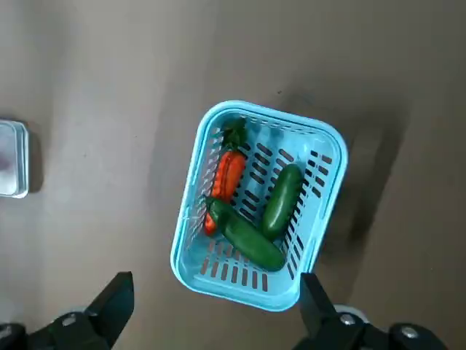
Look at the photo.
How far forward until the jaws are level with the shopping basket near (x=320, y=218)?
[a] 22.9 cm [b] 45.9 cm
a
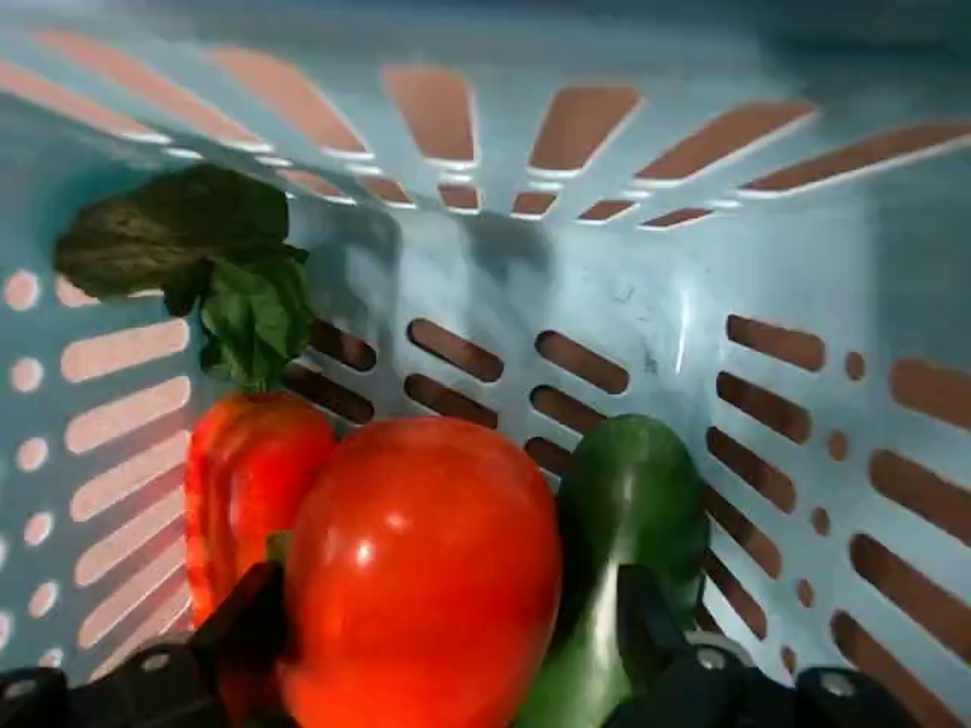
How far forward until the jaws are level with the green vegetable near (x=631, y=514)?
0.8 cm
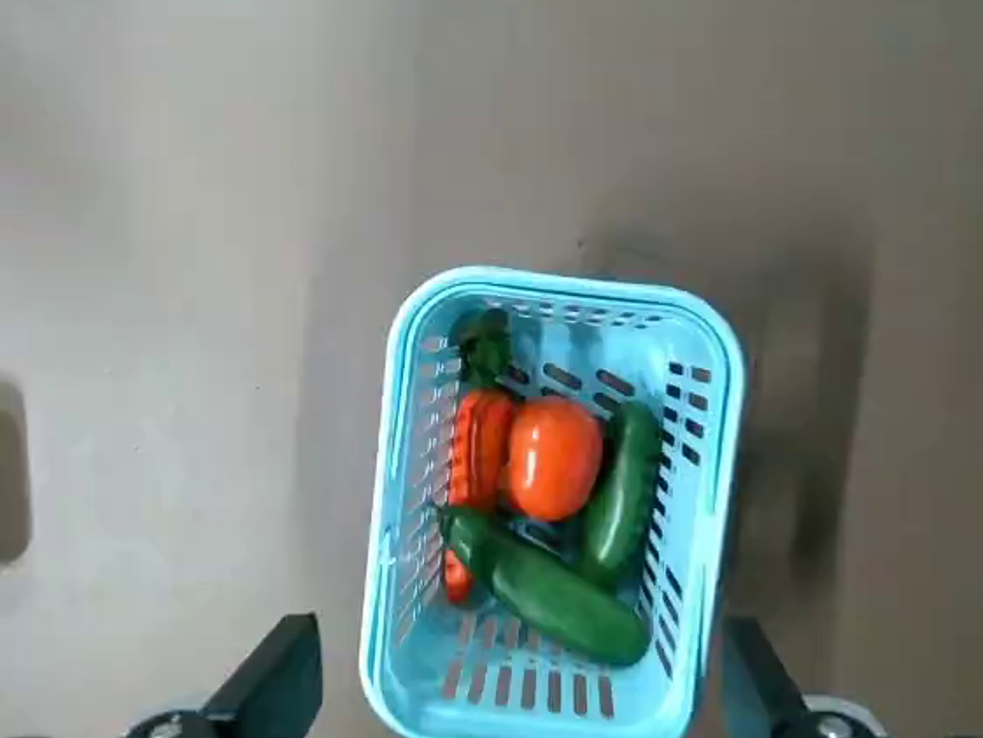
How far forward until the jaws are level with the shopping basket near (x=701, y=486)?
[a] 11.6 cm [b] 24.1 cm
b
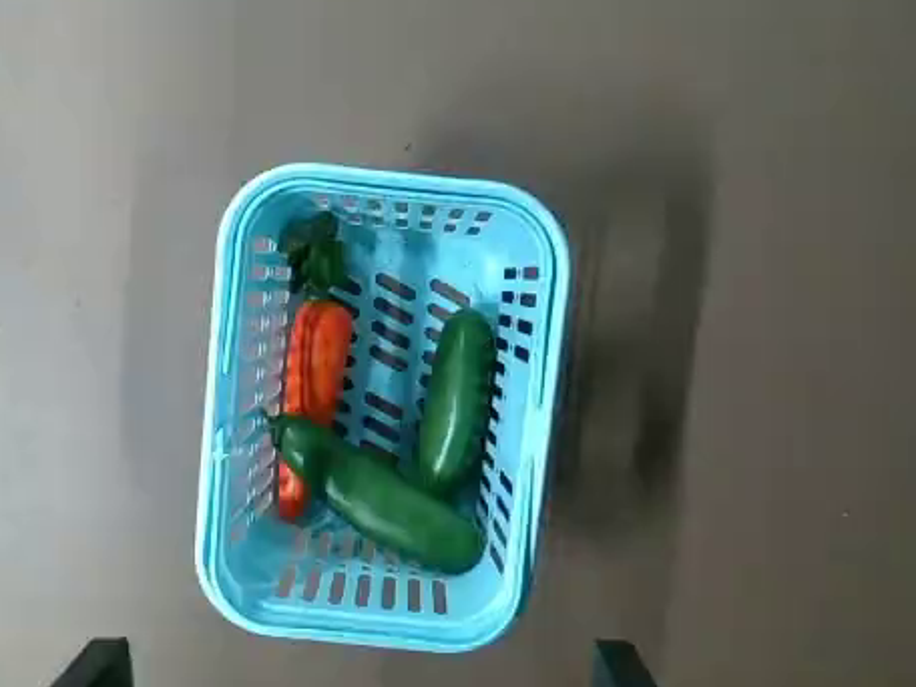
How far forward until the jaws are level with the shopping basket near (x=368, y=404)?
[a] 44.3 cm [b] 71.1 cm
a
